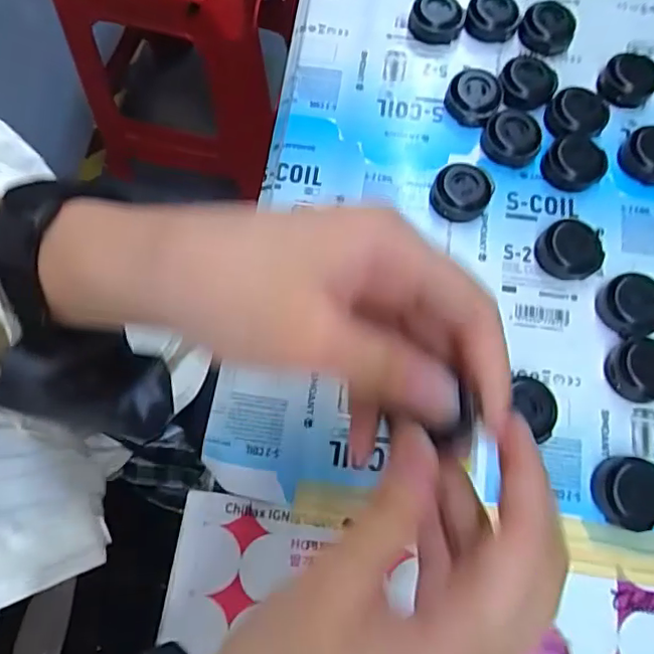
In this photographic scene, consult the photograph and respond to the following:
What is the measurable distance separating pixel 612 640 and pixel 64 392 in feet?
0.781

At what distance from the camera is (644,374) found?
25.6 cm

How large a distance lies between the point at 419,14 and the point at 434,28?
12mm

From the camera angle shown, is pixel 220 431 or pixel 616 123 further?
pixel 616 123

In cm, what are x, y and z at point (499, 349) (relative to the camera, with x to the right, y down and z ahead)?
(4.9, 0.6, 16.2)

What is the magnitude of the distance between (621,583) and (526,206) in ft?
0.600

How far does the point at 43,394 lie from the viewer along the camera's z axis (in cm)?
20.1

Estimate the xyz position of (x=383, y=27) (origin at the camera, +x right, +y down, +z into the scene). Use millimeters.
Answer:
(34, -176, 334)

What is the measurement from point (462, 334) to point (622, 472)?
0.132 meters

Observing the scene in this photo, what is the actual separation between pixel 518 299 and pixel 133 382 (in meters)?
0.186

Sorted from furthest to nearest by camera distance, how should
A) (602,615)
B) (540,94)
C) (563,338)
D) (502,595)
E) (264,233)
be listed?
(540,94) → (563,338) → (602,615) → (264,233) → (502,595)

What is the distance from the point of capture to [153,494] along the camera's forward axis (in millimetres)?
340

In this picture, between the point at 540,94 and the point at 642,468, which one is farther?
the point at 540,94

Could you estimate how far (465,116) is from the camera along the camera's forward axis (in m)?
0.309

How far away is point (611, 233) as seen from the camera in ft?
0.968

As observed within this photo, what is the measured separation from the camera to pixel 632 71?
310 mm

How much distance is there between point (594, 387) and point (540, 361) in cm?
2.6

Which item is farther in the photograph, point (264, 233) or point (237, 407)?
point (237, 407)

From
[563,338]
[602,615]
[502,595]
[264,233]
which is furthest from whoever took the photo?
[563,338]

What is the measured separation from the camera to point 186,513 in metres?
0.246

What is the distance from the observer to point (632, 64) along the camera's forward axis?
310 mm

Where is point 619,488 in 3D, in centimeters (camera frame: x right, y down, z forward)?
(12.5, 6.9, 24.2)

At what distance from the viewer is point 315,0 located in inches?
13.51
